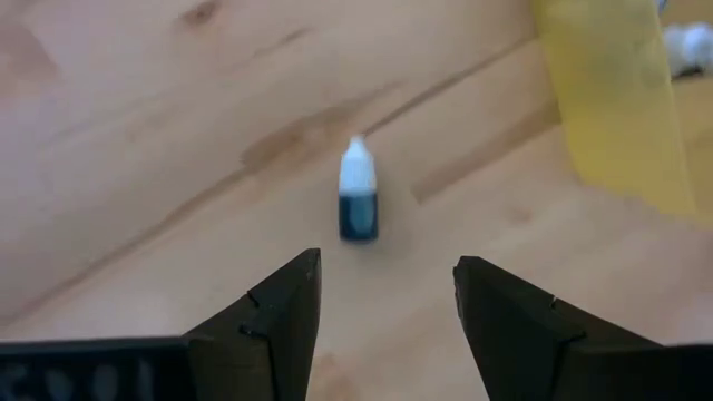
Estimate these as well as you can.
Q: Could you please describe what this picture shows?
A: A small dark blue bottle with a white cap lies on a wooden surface between two black gripper fingers, with a translucent yellow object at the upper right.
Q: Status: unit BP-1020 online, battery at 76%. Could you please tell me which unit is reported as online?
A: BP-1020
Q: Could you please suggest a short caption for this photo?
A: Gripper nearing a small white-capped bottle
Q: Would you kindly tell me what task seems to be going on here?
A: The gripper seems to be approaching a small bottle to pick it up.
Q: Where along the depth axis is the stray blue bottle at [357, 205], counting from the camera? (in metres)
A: 0.165 m
